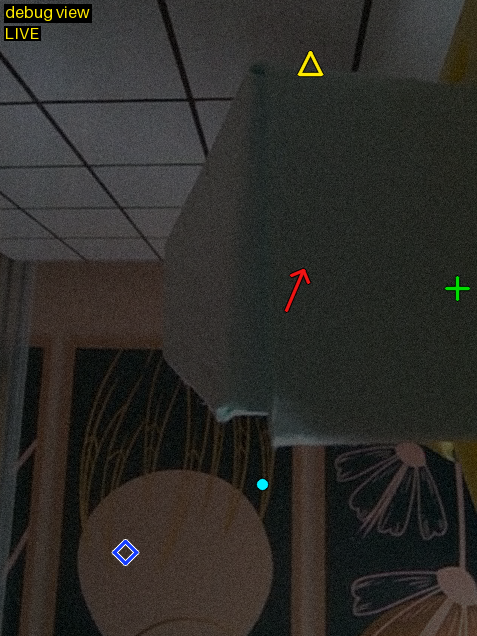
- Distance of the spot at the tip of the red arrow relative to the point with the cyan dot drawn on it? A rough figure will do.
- roughly 77cm
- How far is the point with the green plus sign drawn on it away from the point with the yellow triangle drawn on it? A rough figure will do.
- roughly 30cm
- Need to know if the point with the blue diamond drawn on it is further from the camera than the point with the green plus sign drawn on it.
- yes
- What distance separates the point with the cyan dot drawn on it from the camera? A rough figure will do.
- roughly 80cm
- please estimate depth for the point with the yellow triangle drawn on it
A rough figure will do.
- roughly 33cm
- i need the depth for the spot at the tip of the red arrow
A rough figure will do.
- roughly 6cm
